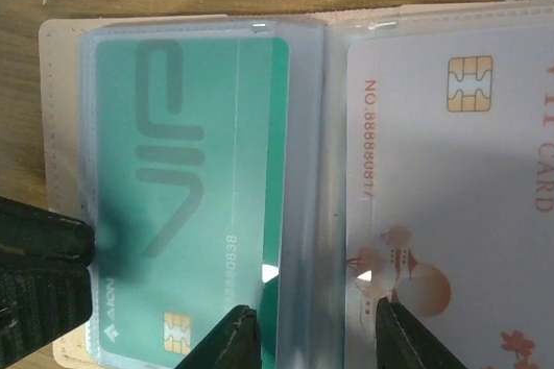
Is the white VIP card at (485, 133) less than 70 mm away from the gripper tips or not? Yes
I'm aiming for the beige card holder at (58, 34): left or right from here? left
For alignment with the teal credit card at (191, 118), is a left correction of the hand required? Yes
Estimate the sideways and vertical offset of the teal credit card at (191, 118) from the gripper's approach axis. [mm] left: 32 / up: 43
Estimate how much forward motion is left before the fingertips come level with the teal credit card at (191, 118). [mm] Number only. 27
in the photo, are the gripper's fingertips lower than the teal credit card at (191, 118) Yes
